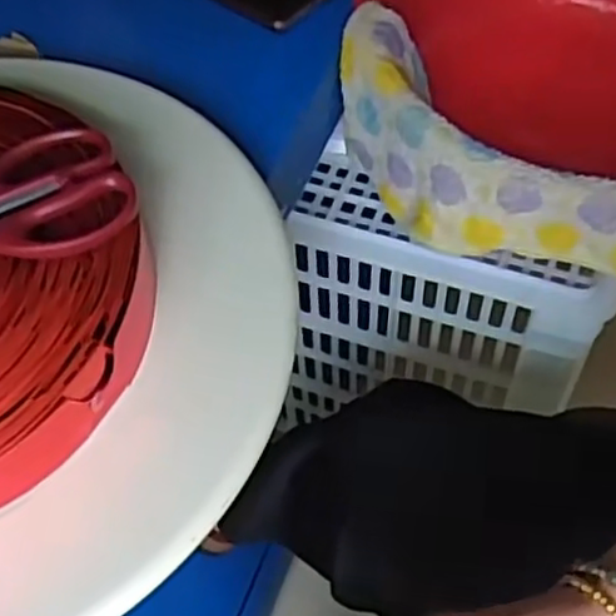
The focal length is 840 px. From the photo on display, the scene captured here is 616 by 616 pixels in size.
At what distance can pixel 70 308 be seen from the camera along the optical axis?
40.5 cm

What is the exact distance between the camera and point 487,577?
52.1cm

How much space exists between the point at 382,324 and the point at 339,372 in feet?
0.38

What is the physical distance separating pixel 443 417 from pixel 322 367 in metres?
0.30

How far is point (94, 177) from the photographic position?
444 millimetres

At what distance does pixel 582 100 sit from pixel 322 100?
0.26 m

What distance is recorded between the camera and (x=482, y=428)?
539 mm

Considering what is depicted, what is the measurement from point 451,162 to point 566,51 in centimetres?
26.3

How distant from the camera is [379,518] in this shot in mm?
500

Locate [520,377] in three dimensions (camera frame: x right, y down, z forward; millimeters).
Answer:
(181, 62, 714)

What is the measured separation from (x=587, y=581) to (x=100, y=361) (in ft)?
0.78

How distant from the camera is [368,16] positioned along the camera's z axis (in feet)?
1.96

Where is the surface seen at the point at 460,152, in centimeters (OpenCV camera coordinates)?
(9.6, -9.5, 54.5)

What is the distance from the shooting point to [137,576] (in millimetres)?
372

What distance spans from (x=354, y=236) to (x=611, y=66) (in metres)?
0.28

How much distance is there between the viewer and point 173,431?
42.2 cm

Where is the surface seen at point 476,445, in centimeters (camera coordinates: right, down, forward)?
(10.6, 8.8, 52.2)

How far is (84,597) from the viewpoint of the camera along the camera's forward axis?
367 millimetres
